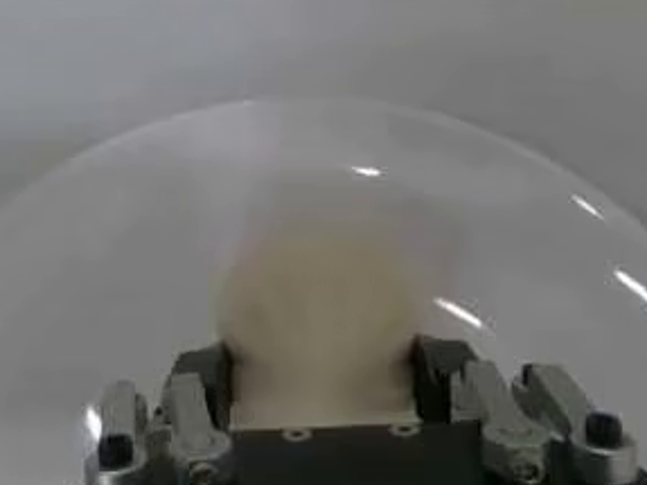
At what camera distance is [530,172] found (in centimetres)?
25.2

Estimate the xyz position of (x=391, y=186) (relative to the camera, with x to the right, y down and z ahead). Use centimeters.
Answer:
(2.2, -1.9, 25.1)

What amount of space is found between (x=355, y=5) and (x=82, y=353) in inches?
6.05

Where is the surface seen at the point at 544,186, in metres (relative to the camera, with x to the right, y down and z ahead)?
(0.073, -0.019, 0.253)

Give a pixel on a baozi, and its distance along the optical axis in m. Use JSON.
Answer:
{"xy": [321, 303], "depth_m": 0.232}

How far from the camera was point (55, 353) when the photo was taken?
0.239 m

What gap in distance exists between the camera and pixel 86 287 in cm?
24.0

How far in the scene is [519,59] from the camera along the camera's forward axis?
27.4 centimetres

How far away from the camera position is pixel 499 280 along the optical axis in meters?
0.255

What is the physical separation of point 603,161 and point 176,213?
15.4 centimetres

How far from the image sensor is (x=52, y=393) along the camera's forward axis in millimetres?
240

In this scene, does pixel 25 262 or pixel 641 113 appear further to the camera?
pixel 641 113

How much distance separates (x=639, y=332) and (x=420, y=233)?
80mm

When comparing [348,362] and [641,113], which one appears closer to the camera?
[348,362]

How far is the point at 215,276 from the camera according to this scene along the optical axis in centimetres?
24.6

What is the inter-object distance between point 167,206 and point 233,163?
26 millimetres

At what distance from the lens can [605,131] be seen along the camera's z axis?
276mm

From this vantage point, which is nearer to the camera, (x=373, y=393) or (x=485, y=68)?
(x=373, y=393)
